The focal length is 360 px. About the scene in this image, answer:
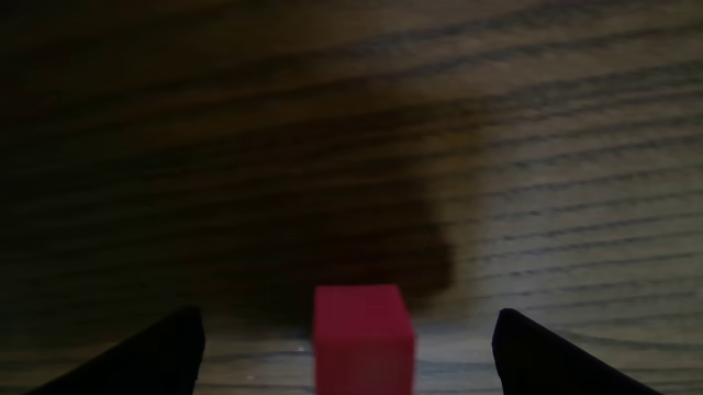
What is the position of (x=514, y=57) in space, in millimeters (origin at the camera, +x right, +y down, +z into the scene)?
(50, -42, 104)

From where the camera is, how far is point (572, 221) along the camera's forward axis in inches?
4.58

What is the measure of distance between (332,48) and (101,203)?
0.081 metres

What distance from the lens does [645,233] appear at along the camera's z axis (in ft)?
0.390

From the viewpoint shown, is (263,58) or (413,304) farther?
(413,304)

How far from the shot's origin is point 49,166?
0.102m

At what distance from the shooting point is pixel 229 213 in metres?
0.107

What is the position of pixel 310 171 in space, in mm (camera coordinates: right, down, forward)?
(-10, -8, 106)

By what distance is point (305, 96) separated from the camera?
101 mm

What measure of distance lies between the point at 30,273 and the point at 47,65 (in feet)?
0.207

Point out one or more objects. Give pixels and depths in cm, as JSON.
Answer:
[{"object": "red cube", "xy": [365, 340], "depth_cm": 7.6}]

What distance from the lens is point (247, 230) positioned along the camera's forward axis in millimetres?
109

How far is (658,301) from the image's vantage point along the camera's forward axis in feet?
0.409

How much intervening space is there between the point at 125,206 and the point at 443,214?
97 mm

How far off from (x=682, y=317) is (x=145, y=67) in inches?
7.65

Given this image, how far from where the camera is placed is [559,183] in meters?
0.113
